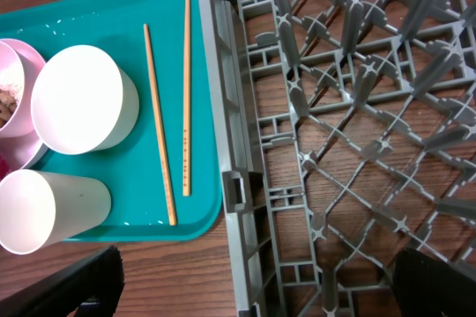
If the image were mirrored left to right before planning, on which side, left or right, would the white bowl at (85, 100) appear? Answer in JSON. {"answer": "right"}
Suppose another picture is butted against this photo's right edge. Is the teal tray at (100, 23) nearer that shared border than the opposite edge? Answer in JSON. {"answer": "no"}
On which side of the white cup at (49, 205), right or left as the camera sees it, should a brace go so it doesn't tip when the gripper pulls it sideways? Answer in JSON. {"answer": "right"}
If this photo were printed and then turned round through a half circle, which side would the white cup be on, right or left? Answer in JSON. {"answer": "right"}
